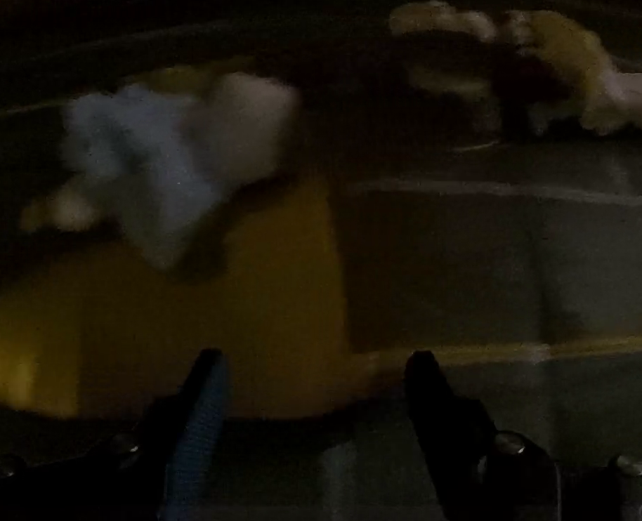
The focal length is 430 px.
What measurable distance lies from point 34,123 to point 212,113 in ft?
0.746

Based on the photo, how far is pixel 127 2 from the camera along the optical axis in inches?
17.71

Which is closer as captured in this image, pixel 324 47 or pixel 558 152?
pixel 558 152

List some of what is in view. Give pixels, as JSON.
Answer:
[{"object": "yellow box", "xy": [155, 328]}]

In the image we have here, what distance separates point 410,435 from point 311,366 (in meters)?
0.058

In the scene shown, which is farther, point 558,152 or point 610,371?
point 558,152

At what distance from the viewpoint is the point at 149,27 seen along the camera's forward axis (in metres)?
0.403

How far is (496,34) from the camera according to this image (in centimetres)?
30.0

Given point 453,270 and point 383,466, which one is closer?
point 383,466

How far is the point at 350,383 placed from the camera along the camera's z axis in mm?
202

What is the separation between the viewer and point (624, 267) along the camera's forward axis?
0.227 m

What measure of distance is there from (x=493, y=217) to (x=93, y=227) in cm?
25.3

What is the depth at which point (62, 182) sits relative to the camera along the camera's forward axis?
28.5 centimetres

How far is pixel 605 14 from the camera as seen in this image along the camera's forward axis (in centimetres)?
41.9

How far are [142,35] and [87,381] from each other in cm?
37.0

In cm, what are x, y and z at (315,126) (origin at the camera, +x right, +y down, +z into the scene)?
(-0.4, -9.5, 29.7)

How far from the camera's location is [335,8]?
0.401 metres

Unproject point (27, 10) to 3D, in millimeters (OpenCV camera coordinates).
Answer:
(-413, -343, 427)
